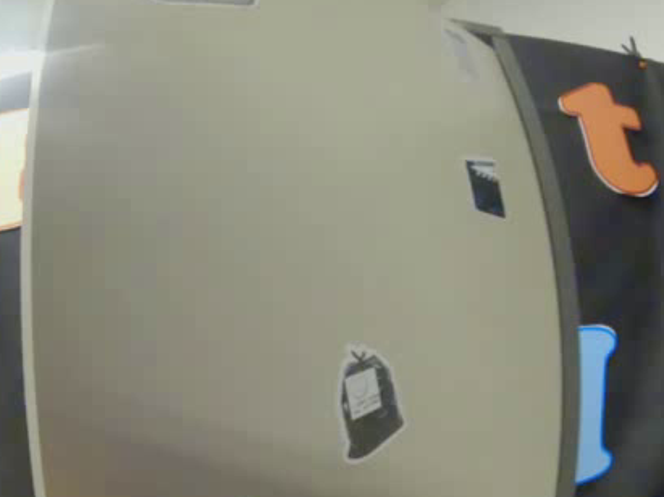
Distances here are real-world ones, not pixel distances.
Straight-line distance, the spot at pixel (x=601, y=309) to the spot at pixel (x=584, y=147): 336 millimeters.
The spot at pixel (x=12, y=186) is at a depth of 881 millimeters.
Along the camera's viewing axis, the spot at pixel (x=587, y=359) is 826 millimeters out.
The range from the camera to the spot at pixel (x=543, y=58) is 946 millimeters.
The spot at pixel (x=616, y=415) has a depth from the camera of 811 millimeters.
A straight line from the spot at pixel (x=609, y=262) to the spot at pixel (x=587, y=359) would be 200 millimeters long.
